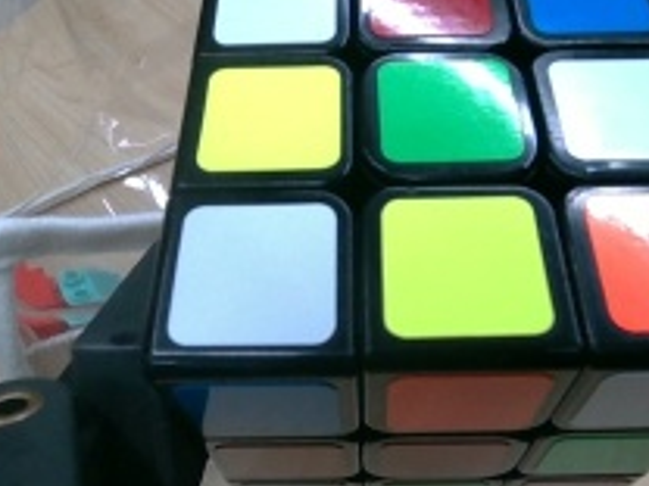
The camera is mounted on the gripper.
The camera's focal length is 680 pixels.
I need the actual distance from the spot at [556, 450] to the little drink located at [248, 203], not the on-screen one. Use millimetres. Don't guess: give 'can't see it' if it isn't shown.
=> can't see it
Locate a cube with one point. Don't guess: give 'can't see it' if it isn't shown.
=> [450, 157]
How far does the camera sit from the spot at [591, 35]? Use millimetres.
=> 81
